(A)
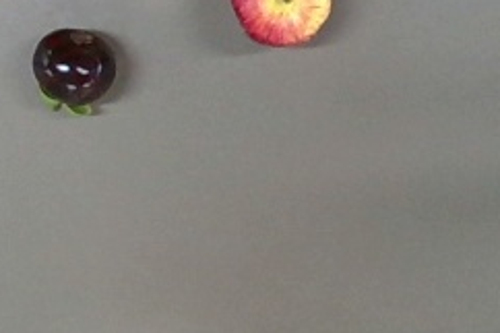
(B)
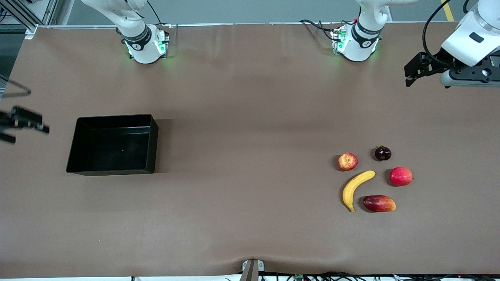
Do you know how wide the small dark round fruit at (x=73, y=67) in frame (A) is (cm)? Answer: 6.0 centimeters.
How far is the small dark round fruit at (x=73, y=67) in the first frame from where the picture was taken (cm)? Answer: 58.2 centimeters.
